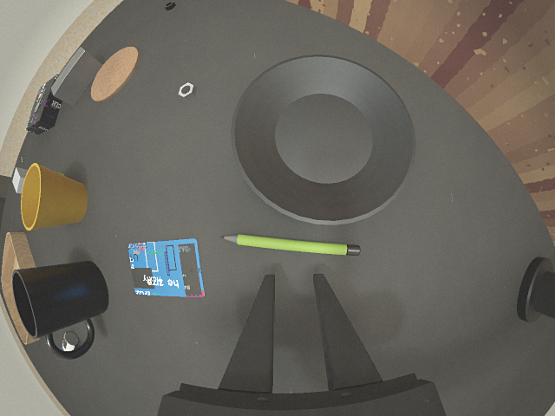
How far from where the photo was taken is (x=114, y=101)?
212 millimetres

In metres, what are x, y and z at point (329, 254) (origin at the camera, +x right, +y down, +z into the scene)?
(0.043, 0.038, 0.174)

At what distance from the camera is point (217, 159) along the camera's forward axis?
189mm

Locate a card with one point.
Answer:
(166, 268)

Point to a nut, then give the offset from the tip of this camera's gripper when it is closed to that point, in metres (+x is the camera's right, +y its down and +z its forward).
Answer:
(186, 89), offset (-0.108, -0.175, 0.043)

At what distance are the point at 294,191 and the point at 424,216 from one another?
120mm

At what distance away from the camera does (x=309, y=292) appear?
0.568 ft

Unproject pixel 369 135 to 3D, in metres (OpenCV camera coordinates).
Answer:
(0.080, -0.063, 0.173)

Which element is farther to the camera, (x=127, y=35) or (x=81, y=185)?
(x=127, y=35)

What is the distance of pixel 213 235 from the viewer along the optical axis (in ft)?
0.605

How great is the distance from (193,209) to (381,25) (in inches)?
15.90

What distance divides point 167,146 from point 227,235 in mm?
108

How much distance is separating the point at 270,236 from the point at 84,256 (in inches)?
9.60

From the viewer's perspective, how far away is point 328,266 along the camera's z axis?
6.82 inches

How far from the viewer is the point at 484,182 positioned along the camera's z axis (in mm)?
161

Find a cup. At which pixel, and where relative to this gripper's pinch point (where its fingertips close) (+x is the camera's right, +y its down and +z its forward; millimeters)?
[54, 198], offset (-247, -60, -6)

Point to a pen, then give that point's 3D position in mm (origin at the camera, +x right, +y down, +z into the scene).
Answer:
[294,244], at (13, 28, 169)

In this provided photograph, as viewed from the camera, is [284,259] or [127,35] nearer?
[284,259]

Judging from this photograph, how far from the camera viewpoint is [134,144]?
20.1cm

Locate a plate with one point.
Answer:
[323,139]

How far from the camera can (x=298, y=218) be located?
15.6cm

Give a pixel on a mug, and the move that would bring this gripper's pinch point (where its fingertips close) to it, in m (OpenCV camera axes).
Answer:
[62,300], offset (-0.218, 0.039, -0.027)
